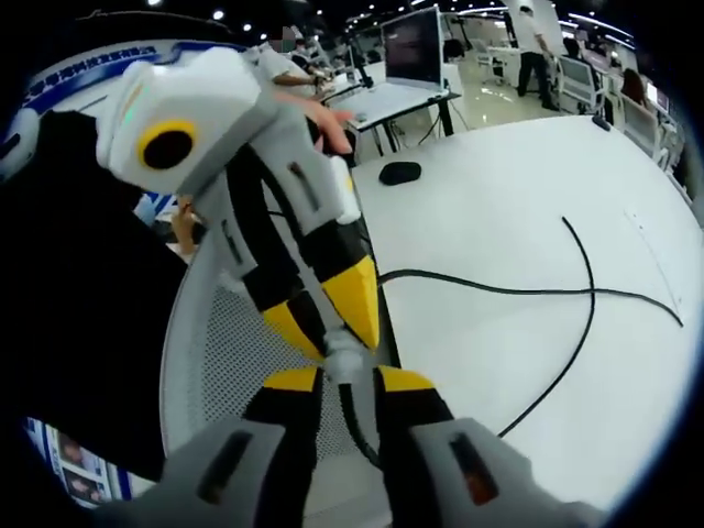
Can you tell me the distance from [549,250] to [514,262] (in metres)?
0.07

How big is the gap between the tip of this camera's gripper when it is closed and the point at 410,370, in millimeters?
172

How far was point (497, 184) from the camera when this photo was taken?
1.249 ft

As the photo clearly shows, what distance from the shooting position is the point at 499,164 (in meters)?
0.41

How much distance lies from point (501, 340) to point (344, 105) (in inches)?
27.45

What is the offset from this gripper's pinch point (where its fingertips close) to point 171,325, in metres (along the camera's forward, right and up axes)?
(0.025, -0.160, 0.011)

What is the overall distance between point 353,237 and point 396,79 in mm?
745

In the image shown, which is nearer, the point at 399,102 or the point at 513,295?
the point at 513,295

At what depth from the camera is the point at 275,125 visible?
0.302 ft

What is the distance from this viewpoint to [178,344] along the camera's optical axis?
14.4 cm

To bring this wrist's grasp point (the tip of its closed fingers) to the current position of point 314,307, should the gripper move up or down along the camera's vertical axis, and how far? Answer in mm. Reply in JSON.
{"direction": "up", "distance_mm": 37}

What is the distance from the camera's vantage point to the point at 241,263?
118 mm

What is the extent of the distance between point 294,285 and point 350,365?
0.176ft

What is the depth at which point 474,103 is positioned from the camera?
2.30 metres

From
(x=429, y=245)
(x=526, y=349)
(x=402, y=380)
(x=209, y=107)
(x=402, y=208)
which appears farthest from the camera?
(x=402, y=208)

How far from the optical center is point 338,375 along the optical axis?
0.10m

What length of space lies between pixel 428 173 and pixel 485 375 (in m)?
0.42

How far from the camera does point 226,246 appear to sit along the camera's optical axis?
4.62 inches

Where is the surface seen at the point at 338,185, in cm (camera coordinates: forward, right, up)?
(9.7, -0.6, 3.5)

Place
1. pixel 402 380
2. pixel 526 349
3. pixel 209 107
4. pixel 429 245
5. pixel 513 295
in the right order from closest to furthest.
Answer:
pixel 209 107 < pixel 402 380 < pixel 526 349 < pixel 513 295 < pixel 429 245

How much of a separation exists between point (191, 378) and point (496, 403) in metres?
0.31

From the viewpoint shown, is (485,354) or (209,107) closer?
(209,107)

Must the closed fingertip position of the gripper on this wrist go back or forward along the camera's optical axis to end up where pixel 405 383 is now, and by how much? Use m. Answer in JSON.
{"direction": "back", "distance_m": 0.037}

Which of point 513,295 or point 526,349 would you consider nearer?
point 526,349

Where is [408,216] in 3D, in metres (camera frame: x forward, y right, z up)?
(0.418, 0.107, 0.094)

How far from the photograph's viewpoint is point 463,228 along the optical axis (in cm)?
35.7

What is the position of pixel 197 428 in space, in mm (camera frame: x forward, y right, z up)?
(110, -114, -120)
